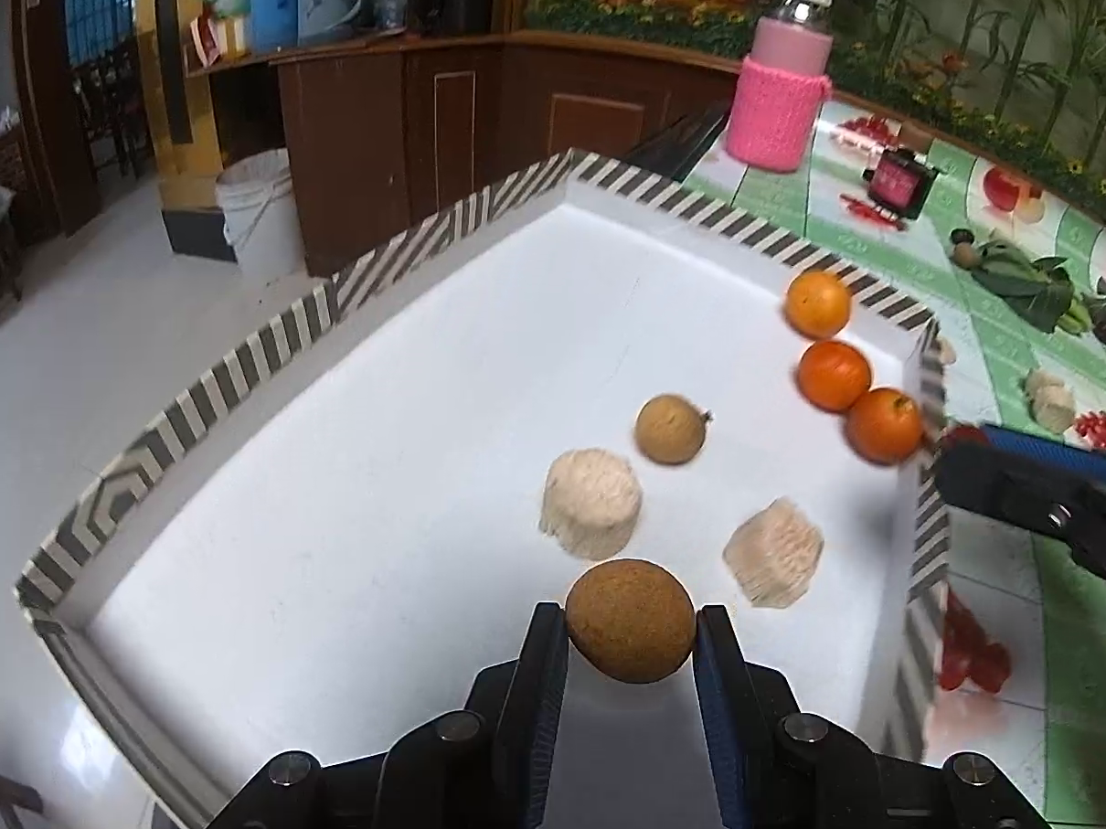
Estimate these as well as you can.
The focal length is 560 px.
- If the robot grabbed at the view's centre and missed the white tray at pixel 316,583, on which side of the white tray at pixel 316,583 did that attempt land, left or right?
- right
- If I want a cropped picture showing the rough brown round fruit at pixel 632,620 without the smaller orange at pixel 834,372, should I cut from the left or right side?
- right
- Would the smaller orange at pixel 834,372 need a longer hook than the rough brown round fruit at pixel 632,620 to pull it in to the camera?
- yes
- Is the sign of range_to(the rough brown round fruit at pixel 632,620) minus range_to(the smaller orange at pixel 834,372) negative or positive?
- negative
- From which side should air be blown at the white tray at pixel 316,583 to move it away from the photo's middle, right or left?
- right
